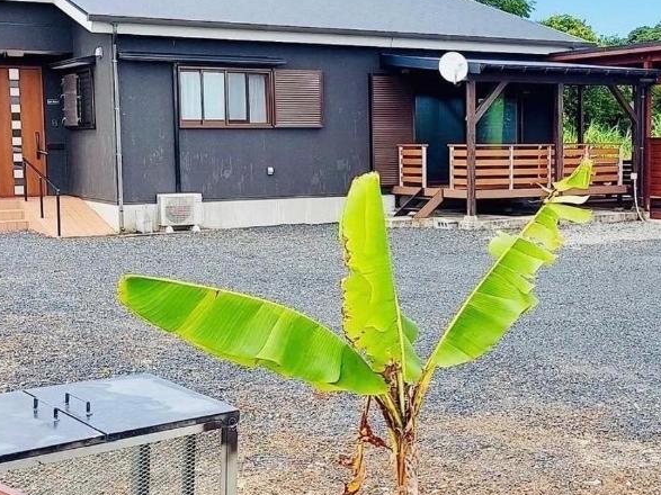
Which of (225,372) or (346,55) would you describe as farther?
(346,55)

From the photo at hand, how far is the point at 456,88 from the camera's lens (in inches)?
707

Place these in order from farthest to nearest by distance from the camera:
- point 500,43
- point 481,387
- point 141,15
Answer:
point 500,43
point 141,15
point 481,387

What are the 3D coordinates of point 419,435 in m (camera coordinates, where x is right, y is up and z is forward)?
(0.46, -0.97, 5.24)

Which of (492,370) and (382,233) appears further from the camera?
(492,370)

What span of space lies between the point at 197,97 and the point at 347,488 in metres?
13.7

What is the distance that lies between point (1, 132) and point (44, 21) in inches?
76.9

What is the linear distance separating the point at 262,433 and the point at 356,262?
2.92 meters

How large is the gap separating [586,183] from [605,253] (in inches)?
389

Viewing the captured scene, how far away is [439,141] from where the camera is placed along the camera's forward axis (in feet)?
59.1

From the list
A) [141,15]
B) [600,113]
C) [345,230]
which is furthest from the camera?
[600,113]

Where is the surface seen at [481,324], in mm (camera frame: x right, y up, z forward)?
(425, -218, 2874)

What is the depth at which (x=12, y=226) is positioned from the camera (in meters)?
15.7

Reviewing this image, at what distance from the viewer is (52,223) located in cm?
1559

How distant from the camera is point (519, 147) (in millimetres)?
16782

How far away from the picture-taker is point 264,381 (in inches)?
256

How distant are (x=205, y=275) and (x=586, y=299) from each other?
404 cm

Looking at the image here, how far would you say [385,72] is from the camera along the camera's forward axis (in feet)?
56.6

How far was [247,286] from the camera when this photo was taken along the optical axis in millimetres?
10111

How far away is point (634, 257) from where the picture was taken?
12256 millimetres

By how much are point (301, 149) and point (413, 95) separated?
7.76ft

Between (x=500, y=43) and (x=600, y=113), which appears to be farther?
(x=600, y=113)

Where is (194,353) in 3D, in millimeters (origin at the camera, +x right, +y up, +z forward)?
(-950, -746, 7318)
